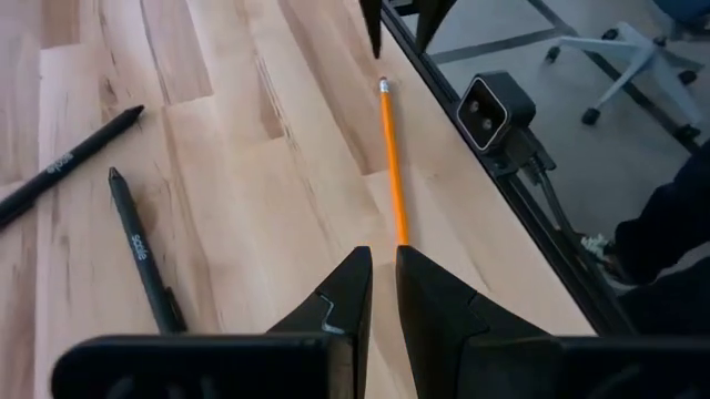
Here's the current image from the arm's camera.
**Find: distance between gripper tips and the orange pencil at (388, 121). [millimeters] A rough figure will do.**
208mm

**The gripper needs to line up with the black pen at (161, 298); what side-to-side move does that take (millimeters)? A rough figure will do.**
127mm to the left

**how far till the fingertips are even with the black pen at (161, 298)
[millimeters] A rough figure will do.**
83mm

